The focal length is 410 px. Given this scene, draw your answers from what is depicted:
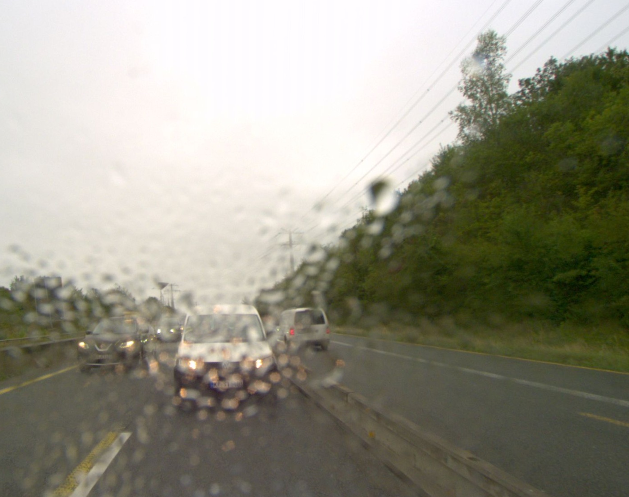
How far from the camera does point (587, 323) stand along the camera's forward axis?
1680 centimetres

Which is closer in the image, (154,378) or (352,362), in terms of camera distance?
(154,378)

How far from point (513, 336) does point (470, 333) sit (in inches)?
112

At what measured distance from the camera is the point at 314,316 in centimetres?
1414

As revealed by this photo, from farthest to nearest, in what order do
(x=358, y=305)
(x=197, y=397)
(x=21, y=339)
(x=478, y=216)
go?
(x=21, y=339)
(x=358, y=305)
(x=478, y=216)
(x=197, y=397)

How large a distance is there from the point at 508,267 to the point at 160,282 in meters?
43.3

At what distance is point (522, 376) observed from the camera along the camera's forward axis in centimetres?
1061

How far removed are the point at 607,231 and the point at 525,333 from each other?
180 inches

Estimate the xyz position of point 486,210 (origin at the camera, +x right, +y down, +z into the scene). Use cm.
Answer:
(966, -193, 2833)

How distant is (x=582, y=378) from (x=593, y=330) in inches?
263

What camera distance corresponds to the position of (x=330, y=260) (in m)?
66.5

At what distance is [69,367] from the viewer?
12.7 meters

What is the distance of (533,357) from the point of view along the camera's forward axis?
45.4 feet

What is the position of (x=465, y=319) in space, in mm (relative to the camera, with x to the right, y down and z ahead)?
(7443, 3854, 23360)

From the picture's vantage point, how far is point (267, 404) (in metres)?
6.88

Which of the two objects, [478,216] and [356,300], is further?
[356,300]

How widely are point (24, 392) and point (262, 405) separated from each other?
19.8 feet

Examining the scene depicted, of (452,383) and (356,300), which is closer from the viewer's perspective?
(452,383)

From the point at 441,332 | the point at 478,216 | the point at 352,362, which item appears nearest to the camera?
the point at 352,362

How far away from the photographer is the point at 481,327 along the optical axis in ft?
71.7

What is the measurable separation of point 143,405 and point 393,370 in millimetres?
7192

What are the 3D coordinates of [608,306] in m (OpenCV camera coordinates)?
(9.31, 2.12, 16.11)

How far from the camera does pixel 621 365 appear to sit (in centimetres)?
1155
